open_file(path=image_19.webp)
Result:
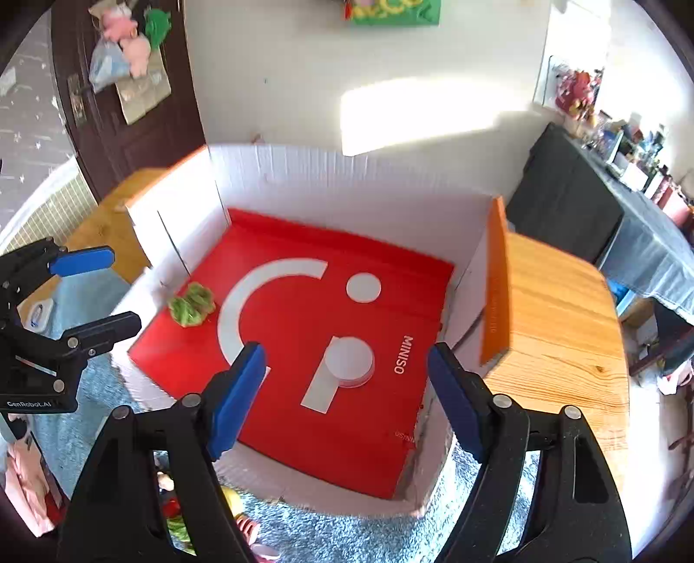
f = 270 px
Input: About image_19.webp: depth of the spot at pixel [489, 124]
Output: 98.2 centimeters
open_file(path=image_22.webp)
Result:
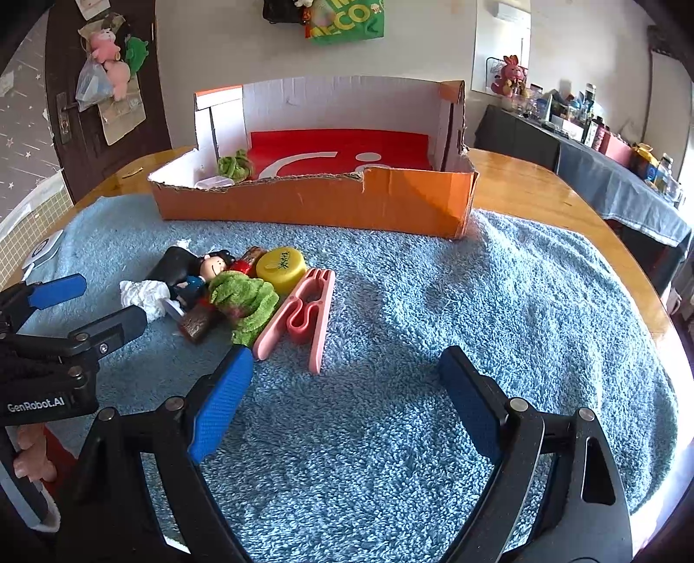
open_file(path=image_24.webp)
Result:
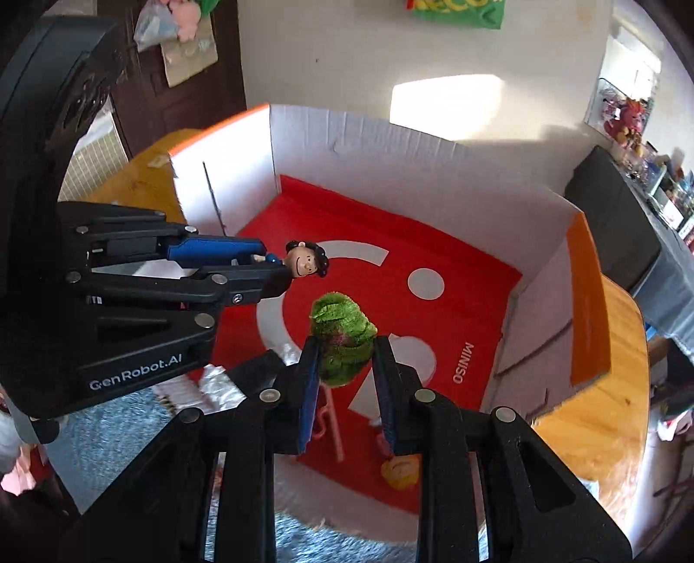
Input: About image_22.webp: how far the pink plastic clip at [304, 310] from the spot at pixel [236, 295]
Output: 3.4 centimeters
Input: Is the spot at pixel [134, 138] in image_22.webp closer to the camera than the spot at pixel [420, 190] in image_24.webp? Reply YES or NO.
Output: NO
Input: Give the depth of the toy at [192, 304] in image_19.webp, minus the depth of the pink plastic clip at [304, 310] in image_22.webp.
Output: 8.0 centimeters
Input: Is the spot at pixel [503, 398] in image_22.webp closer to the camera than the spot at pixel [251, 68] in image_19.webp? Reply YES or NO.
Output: YES
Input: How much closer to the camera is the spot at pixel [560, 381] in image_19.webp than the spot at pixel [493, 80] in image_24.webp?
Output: 60.6 centimeters
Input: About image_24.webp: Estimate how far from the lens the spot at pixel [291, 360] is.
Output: 17.7 centimeters
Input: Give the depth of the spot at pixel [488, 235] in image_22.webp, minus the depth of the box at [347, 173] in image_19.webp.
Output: -3.5 centimeters
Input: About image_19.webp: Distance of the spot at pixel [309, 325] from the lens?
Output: 22.6 centimeters
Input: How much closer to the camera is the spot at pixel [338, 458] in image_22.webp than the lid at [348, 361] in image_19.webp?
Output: 10.7 centimeters
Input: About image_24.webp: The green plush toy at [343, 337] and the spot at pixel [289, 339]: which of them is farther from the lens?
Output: the spot at pixel [289, 339]
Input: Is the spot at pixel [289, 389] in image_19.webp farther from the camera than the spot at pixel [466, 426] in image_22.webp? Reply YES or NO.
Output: YES
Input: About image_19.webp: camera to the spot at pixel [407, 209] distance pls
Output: 21.9 centimeters
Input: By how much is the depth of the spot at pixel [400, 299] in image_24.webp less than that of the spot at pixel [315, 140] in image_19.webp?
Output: 109.8 centimeters
